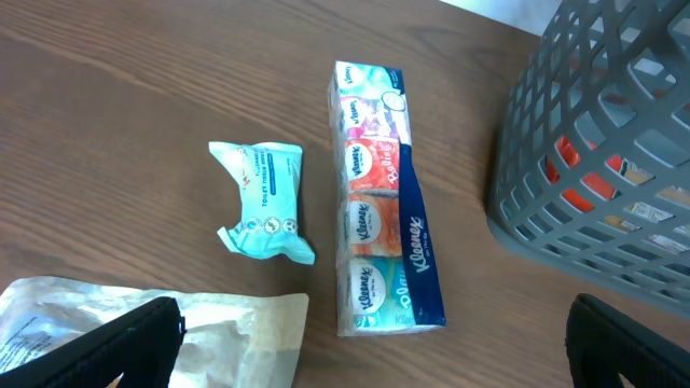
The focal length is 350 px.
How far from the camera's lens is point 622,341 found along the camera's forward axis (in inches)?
2.81

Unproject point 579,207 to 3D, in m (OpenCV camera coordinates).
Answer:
(0.167, 0.009, 0.250)

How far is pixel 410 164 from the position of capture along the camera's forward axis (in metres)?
0.306

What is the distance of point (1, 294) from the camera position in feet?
0.857

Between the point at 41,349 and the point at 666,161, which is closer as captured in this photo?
the point at 666,161

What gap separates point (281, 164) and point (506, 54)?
1.271 ft

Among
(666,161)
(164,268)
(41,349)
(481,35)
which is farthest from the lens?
(481,35)

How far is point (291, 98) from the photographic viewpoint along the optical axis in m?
0.400

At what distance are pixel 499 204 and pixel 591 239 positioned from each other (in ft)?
0.247

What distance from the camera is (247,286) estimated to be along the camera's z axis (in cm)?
29.4

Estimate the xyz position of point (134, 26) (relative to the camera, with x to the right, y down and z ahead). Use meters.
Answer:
(-0.257, -0.202, 0.417)

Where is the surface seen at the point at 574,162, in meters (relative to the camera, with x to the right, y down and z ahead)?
(0.150, -0.021, 0.229)

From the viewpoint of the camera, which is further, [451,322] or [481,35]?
[481,35]

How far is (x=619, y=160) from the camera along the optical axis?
0.203m

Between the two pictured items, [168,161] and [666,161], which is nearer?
[666,161]

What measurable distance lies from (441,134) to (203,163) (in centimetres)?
26.4

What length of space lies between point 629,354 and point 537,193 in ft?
0.704

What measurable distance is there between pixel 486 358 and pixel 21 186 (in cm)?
43.0

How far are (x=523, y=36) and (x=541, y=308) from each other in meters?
0.417

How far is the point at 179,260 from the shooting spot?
294 millimetres

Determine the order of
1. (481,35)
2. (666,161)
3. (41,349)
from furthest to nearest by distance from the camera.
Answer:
(481,35) > (41,349) > (666,161)

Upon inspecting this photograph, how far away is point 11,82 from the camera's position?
35.2 cm

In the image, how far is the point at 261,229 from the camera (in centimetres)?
27.4
